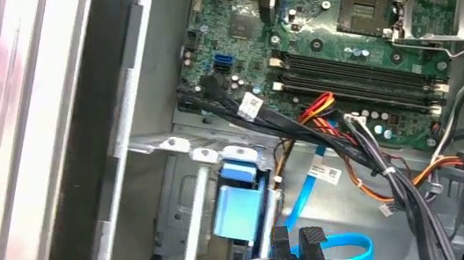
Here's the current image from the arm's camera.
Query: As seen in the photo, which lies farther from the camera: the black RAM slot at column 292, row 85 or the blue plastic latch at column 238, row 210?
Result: black RAM slot
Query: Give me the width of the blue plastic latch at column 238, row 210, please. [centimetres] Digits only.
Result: 2.2
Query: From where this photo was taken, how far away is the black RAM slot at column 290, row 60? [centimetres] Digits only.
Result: 31.6
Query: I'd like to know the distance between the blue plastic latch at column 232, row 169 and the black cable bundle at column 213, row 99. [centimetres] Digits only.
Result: 10.7
